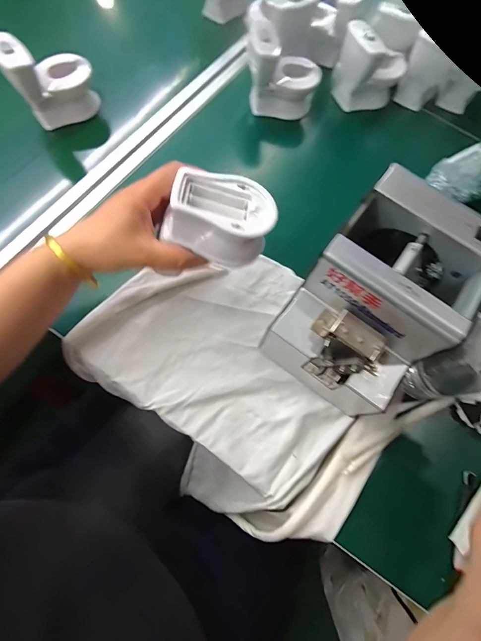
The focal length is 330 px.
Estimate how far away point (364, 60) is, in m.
0.45
